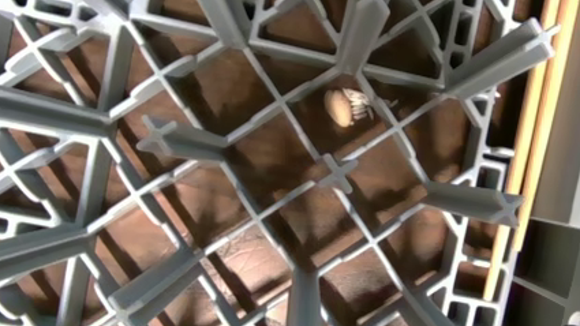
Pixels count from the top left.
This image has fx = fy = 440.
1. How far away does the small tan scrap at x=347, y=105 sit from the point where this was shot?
It's roughly 21.9 cm from the lens.
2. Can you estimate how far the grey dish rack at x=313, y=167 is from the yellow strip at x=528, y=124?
Close to 10.5 cm.
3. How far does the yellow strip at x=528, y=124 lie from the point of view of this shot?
It's roughly 19.7 cm from the lens.
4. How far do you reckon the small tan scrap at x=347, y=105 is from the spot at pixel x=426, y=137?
approx 4.3 cm
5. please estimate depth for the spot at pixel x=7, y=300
20.5 cm.
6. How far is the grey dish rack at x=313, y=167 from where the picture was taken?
It's about 22.2 cm away.
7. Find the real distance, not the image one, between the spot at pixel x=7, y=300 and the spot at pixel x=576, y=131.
Best guess: 25.7 cm.
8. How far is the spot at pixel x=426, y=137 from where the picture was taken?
I'd estimate 22.0 cm.
